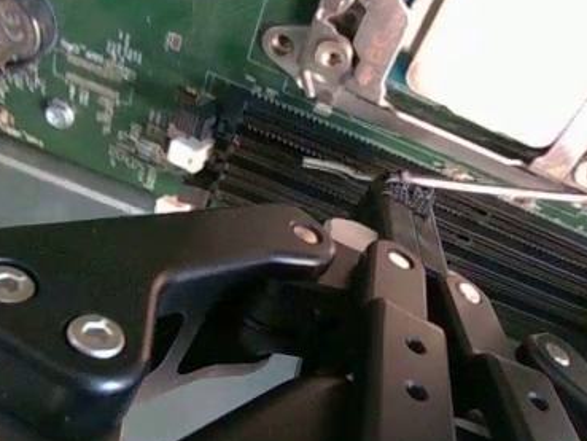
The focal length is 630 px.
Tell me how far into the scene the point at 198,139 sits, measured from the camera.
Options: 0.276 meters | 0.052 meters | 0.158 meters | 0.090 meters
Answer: 0.158 meters
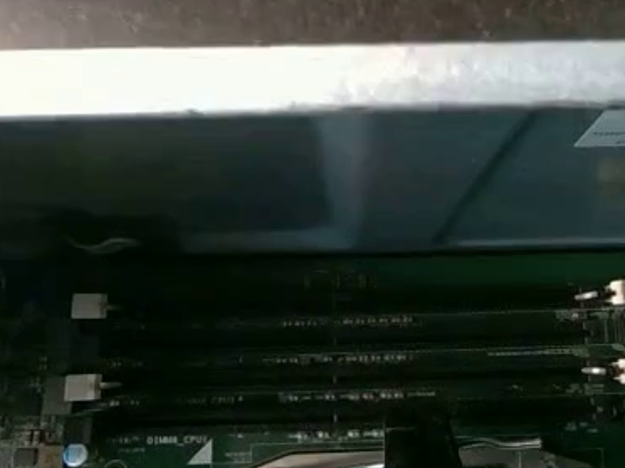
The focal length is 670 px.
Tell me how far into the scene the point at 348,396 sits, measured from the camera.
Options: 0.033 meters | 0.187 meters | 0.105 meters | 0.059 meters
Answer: 0.187 meters
